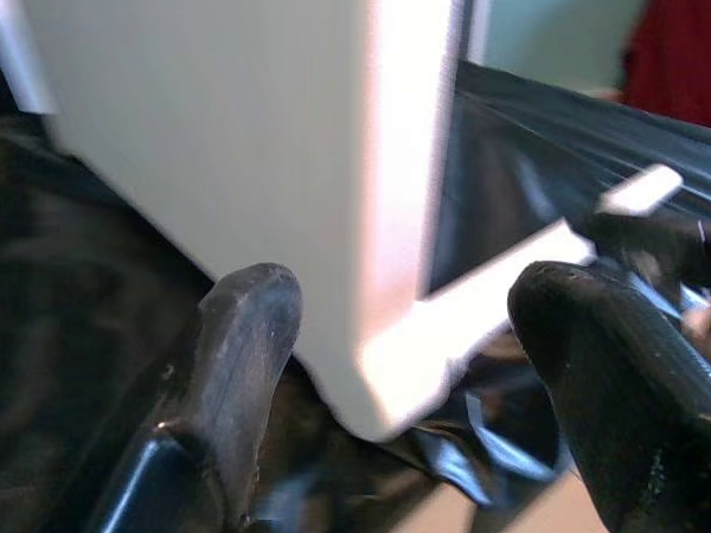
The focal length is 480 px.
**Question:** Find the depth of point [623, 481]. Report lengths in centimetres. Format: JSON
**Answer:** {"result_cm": 6.6}

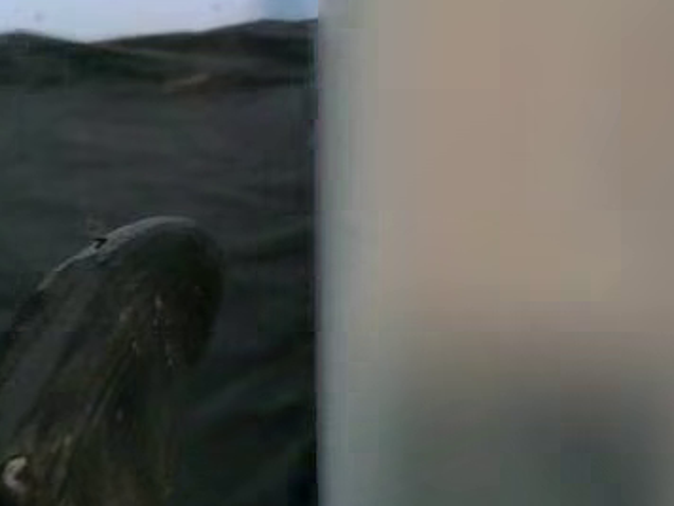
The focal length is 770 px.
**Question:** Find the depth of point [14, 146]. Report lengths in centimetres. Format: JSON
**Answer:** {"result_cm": 40.0}

